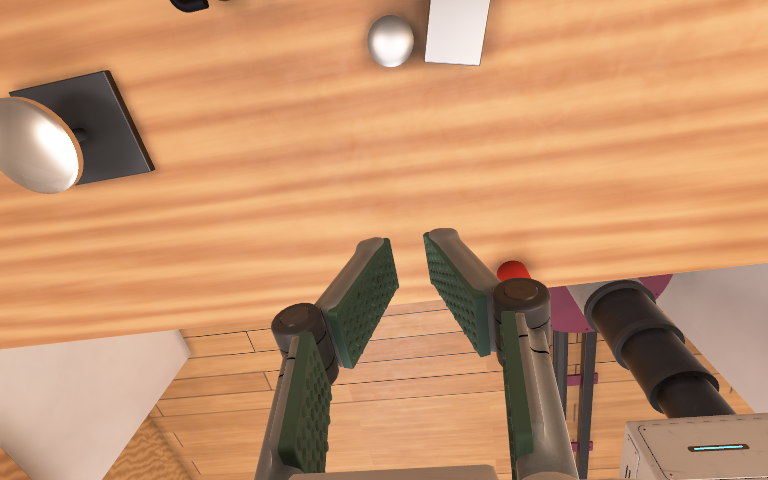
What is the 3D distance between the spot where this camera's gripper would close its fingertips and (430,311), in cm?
145.2

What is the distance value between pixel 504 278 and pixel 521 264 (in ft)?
0.128

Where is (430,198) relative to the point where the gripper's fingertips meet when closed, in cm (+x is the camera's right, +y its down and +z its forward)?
(5.3, -6.9, 37.7)

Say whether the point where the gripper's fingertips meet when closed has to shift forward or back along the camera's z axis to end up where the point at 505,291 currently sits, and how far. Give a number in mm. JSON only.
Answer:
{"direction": "back", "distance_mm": 46}

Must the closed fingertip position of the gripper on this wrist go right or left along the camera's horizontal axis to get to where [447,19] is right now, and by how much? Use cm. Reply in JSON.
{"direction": "right", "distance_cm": 5.3}

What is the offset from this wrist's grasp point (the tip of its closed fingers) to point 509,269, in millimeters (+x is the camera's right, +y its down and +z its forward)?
(167, 30, 394)

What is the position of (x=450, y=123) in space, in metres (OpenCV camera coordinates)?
(0.083, -0.146, 0.487)

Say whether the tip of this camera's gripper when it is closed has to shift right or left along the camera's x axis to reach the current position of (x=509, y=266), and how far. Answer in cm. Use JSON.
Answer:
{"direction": "right", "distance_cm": 16.9}

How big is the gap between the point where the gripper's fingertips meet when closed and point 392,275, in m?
0.009

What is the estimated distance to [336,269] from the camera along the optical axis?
23.52 inches

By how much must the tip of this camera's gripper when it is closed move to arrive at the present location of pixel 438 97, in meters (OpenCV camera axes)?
(0.056, -0.186, 0.316)

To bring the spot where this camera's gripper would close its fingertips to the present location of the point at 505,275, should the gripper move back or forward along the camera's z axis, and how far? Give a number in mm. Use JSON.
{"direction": "forward", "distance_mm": 390}

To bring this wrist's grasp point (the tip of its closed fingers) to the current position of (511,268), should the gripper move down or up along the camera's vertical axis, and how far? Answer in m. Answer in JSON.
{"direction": "down", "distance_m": 0.028}

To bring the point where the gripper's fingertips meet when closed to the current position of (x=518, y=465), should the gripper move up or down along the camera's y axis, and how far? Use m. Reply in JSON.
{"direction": "down", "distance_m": 0.032}

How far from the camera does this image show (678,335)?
0.833m

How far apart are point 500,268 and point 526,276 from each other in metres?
0.045

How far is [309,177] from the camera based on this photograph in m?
0.532

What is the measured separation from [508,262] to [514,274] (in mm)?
33

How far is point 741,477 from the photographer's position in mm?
473

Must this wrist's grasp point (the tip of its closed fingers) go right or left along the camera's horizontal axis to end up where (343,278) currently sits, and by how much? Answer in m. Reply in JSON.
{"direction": "left", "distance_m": 0.025}
